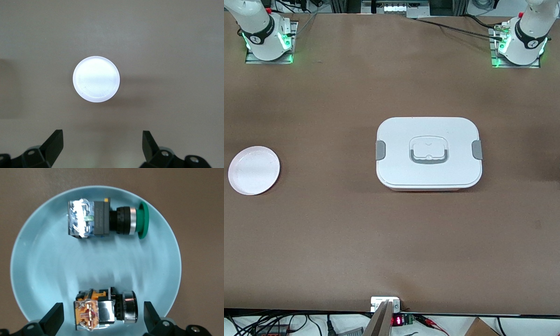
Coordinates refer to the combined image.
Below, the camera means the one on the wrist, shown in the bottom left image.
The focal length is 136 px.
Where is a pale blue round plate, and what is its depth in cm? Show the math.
Position in the image: (38, 272)
Edge pixels: (10, 260), (181, 260)
Size in pixels = 181 - 10 = 171 px
Actual size ≈ 18.3 cm
Depth = focal length * actual size / size in pixels = 136 * 18.3 / 171 = 14.6 cm
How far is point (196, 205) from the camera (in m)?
0.17
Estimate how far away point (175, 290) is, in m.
0.16
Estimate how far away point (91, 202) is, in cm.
13.1
